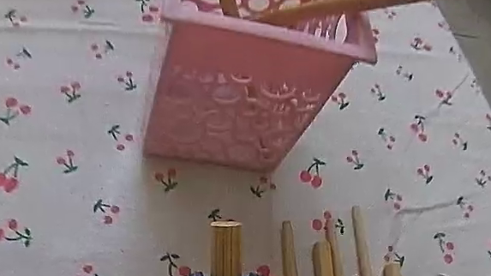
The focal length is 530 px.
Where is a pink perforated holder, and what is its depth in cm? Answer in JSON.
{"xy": [240, 91], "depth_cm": 20.6}
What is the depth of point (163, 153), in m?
0.25
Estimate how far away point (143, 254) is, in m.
0.23
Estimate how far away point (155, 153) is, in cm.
25.1
